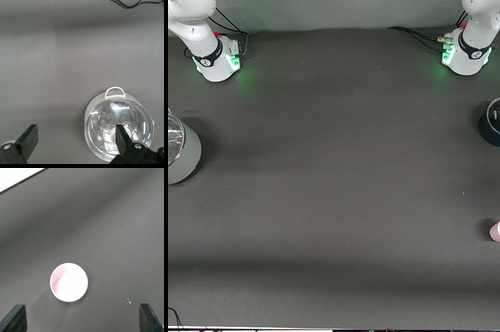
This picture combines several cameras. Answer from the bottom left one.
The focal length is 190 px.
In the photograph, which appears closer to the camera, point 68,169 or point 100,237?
point 100,237

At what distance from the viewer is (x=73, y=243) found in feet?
1.673

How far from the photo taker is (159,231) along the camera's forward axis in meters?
0.589

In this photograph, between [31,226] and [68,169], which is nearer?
[31,226]

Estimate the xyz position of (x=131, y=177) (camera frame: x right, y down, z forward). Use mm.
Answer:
(168, -246, 641)

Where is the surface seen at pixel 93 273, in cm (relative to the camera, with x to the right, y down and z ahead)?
(2.9, 5.9, 49.3)

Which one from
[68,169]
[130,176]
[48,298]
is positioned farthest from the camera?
[130,176]

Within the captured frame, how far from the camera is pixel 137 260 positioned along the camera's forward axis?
535 mm

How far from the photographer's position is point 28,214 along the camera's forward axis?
510mm

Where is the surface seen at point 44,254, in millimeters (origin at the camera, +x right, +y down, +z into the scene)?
(-91, 11, 482)

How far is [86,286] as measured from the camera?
1.513 ft

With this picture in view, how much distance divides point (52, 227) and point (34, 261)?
0.334ft

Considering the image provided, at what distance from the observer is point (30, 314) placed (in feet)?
1.406

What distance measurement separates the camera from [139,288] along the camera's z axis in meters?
0.507

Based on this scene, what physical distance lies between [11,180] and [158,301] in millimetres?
515

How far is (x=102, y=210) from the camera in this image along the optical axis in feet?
1.858

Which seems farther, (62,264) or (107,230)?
(107,230)

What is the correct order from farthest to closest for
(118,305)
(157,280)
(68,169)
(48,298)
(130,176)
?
(130,176) > (68,169) > (157,280) > (118,305) > (48,298)

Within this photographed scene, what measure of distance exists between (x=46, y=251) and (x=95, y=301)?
0.171 m

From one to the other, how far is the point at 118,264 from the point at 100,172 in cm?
30.7

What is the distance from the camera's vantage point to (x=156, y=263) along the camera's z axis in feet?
1.791

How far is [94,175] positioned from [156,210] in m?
0.231

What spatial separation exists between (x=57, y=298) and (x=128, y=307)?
17.9 centimetres
